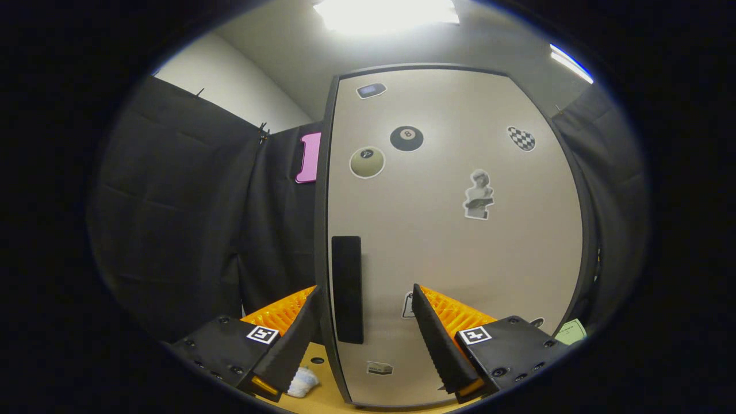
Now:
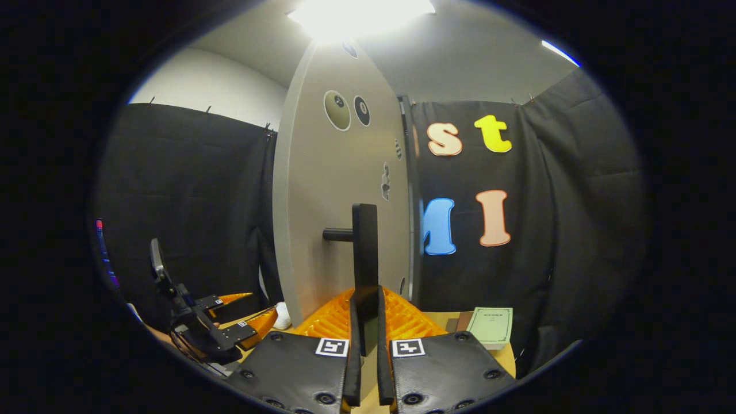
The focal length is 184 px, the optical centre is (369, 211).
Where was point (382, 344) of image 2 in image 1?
on the gripper
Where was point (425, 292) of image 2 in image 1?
hidden
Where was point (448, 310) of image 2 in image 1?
hidden
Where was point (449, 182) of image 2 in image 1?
hidden
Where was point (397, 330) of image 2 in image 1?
on the gripper
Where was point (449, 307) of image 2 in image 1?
hidden
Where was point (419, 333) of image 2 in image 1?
on the gripper
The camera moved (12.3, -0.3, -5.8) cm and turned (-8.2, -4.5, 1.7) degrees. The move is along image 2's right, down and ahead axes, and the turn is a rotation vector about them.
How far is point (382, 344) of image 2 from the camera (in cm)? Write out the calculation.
Same point in image 1: it moves with the camera, so can't triangulate
Estimated depth ≈ 6.6 cm
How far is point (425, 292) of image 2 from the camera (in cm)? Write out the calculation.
Same point in image 1: hidden, so can't triangulate
Estimated depth ≈ 80.9 cm
